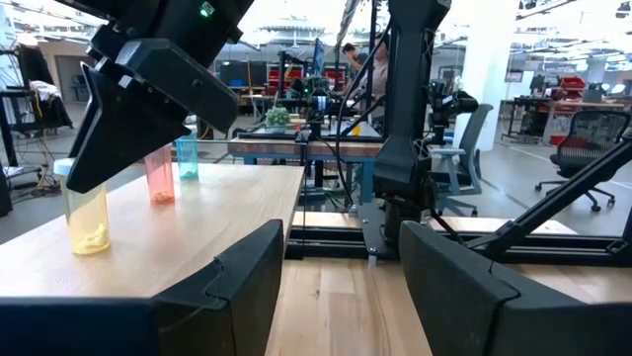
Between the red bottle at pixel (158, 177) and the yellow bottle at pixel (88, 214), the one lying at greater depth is the red bottle.
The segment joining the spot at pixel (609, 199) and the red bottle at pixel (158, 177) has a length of 4.0 m.
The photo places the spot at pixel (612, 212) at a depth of 2.8 m.
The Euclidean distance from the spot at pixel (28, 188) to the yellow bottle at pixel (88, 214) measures 3.9 m.
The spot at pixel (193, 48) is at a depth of 0.2 m.
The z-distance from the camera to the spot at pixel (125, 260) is 0.2 m.
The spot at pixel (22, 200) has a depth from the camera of 2.8 m.
